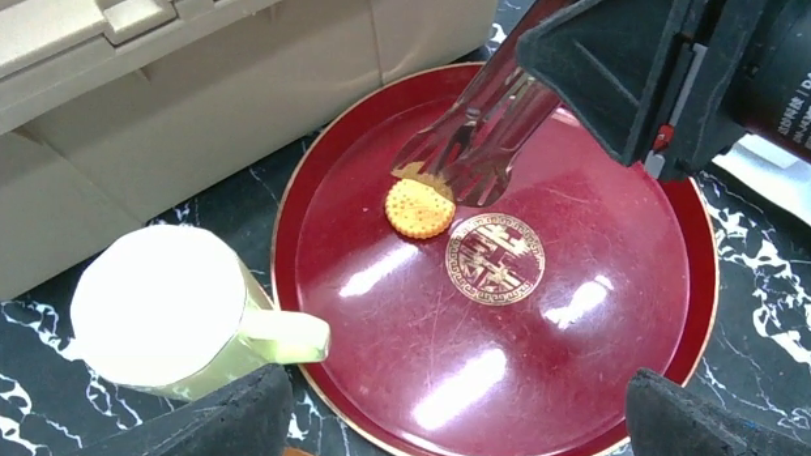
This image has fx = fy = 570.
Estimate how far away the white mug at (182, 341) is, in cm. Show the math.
Physical size ≈ 7.4 cm
Edges: (144, 391), (243, 264)
Apparent size = √((243 − 144)² + (391 − 264)²) = 161 px
Depth = focal length × physical size / apparent size = 570 × 7.4 / 161 = 26.2 cm
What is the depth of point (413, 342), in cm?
38.2
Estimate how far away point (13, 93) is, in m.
0.238
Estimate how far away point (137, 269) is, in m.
0.275
